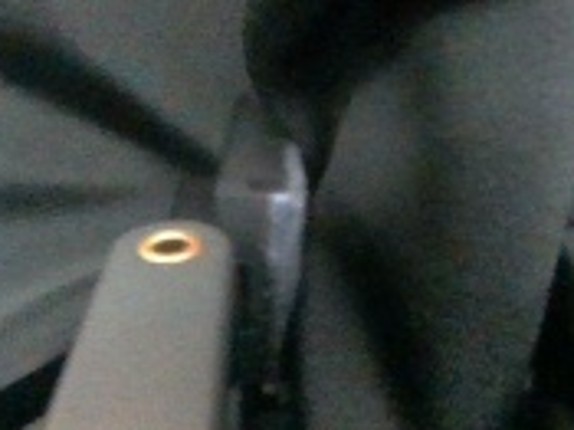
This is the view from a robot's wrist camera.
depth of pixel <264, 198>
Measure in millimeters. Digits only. 83
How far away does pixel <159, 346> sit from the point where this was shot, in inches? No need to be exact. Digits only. 3
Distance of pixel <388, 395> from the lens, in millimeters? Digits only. 80
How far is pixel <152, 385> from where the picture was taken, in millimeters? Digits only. 62
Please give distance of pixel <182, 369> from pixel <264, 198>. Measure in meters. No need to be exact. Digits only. 0.03
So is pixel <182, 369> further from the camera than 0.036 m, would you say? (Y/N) Y
